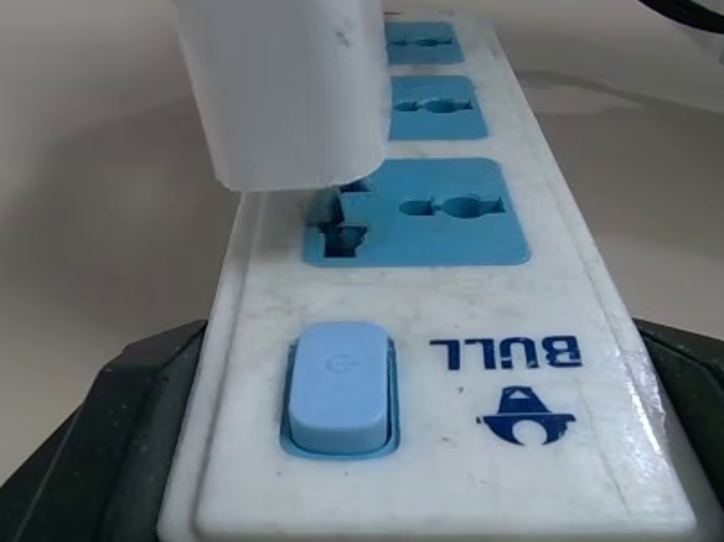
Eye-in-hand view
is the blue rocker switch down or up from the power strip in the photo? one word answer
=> Up.
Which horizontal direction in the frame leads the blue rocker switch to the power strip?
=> Right.
